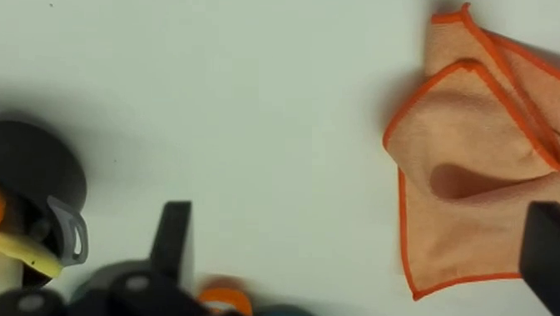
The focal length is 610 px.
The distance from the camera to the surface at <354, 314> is 604 mm.
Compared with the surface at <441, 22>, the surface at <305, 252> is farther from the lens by 147 mm.
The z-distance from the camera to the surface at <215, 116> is 468 mm.
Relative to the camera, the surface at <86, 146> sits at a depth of 482 mm.
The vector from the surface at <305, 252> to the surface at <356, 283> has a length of 64 mm.
